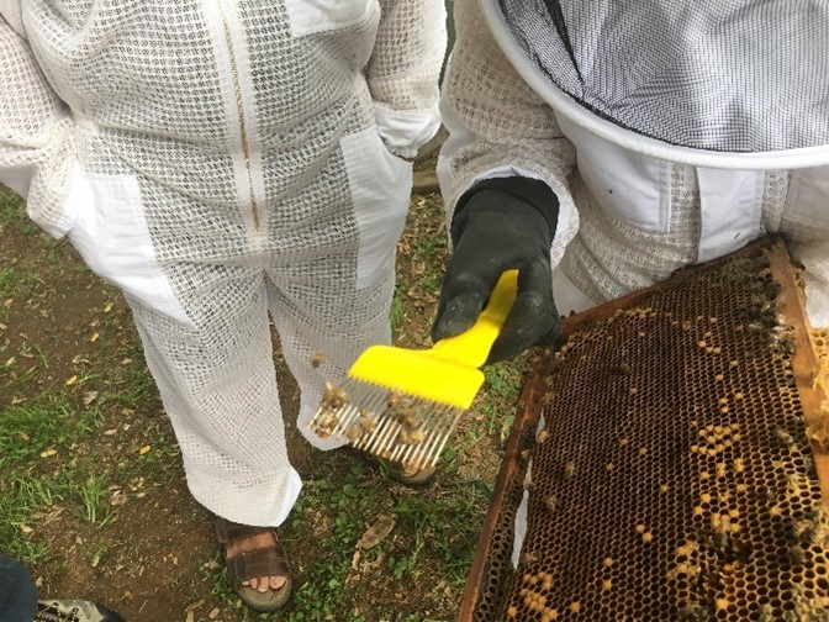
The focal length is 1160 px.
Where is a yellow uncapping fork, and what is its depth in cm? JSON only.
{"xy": [413, 389], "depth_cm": 91.8}
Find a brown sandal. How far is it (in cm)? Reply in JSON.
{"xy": [255, 565], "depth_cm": 158.0}
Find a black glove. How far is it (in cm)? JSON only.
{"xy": [501, 248], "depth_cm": 99.1}
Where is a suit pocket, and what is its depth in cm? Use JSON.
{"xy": [376, 200], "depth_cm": 127.1}
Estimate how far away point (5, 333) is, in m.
1.999
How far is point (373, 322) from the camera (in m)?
1.435
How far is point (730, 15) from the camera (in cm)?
84.2
